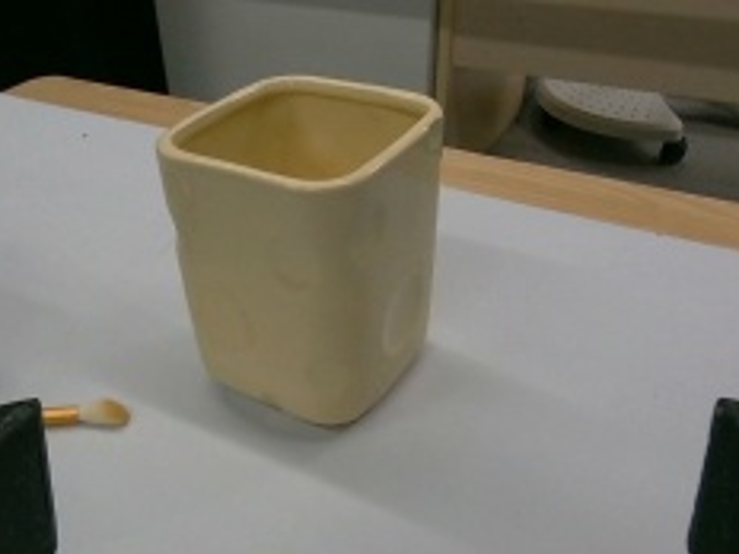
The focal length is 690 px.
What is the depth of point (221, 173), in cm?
21.7
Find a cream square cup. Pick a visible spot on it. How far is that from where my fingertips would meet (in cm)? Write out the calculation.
Where the fingertips would meet: pixel (362, 422), depth ≈ 11.2 cm
Cream square cup: pixel (329, 227), depth ≈ 21.3 cm
Ahead = object depth − fingertip depth = 21.3 − 11.2 = 10.1 cm
Right of the fingertips ≈ -0.2 cm
Down from the fingertips ≈ -5.4 cm
Straight-line distance = √(ahead² + right² + down²) = √(10.1² + (-0.2)² + (-5.4)²) = 11.5 cm
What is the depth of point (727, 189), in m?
1.587
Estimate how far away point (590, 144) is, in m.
1.805
